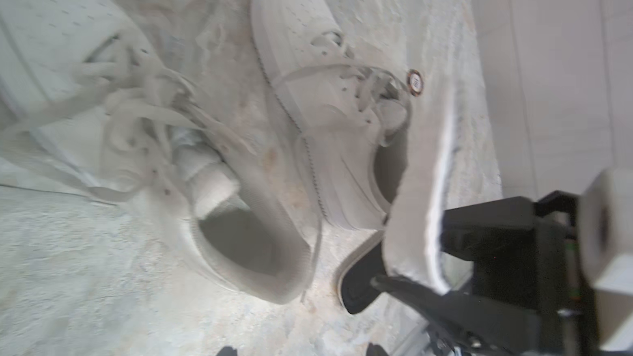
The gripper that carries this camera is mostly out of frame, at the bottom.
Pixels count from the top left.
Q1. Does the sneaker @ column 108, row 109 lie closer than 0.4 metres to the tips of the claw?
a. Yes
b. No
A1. a

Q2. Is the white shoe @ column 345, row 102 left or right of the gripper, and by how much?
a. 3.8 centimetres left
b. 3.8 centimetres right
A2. b

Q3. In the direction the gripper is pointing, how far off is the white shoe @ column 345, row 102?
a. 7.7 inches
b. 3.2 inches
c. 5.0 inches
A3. a

